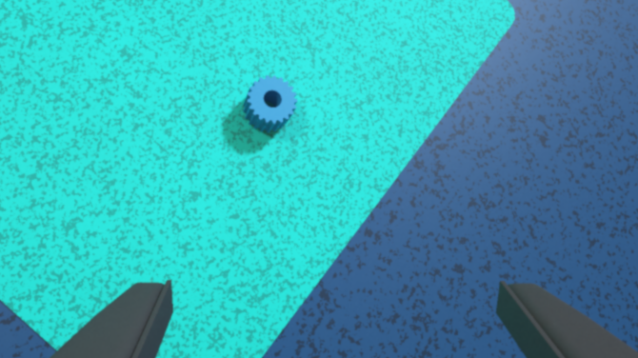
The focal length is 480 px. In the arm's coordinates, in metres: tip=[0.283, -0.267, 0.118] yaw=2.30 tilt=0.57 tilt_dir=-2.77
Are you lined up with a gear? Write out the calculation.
Gear: at (273, 96)
Going straight down, the gripper lands at: (243, 280)
Gap right in the image ≈ 0.013 m
Gap up in the image ≈ 0.098 m
Image right, in the arm's axes = (cos(yaw), sin(yaw)) = (cos(2.30), sin(2.30)) = (-0.666, 0.746)
Image up, in the arm's axes = (-sin(yaw), cos(yaw)) = (-0.746, -0.666)
Move = gap right × image right + gap up × image up = 0.013 × (-0.666, 0.746) + 0.098 × (-0.746, -0.666) = (-0.082, -0.056) m
Target = tip + move = (0.283, -0.267) + (-0.082, -0.056) = (0.201, -0.323) m
Length of the move = √((-0.082)² + (-0.056)²) = 0.099 m
Lined up (within 0.02 m)? 0.099 ≥ 0.02, so no
